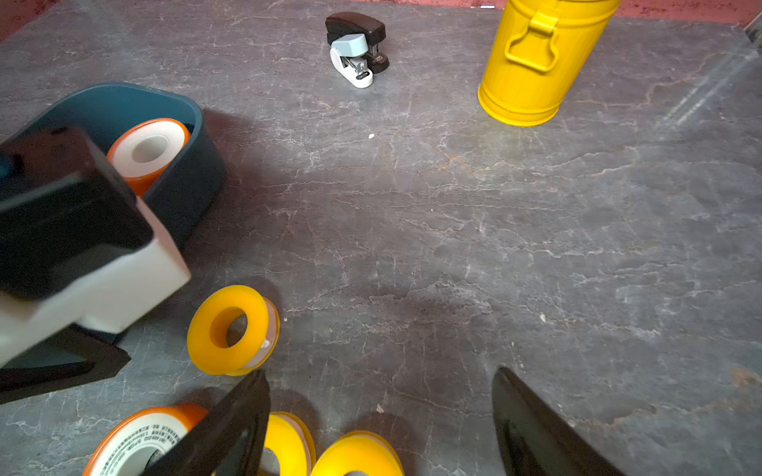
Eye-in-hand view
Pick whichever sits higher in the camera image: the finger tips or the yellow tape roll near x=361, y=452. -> The finger tips are higher in the camera image.
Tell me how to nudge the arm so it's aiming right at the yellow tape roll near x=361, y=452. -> 9 millimetres left and 90 millimetres down to line up with the yellow tape roll near x=361, y=452.
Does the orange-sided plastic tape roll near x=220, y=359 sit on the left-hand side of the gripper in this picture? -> Yes
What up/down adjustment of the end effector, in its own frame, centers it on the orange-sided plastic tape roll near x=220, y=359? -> The up/down move of the end effector in its own frame that lines it up with the orange-sided plastic tape roll near x=220, y=359 is 67 millimetres down.
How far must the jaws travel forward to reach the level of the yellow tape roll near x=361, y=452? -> I'd say 24 millimetres.
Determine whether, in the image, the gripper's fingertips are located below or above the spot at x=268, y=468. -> In the image, the gripper's fingertips are above the spot at x=268, y=468.
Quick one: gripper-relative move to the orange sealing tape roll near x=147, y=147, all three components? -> 213 millimetres left, 43 millimetres up and 188 millimetres forward, relative to the hand.
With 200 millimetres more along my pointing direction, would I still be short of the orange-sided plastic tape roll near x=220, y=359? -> No
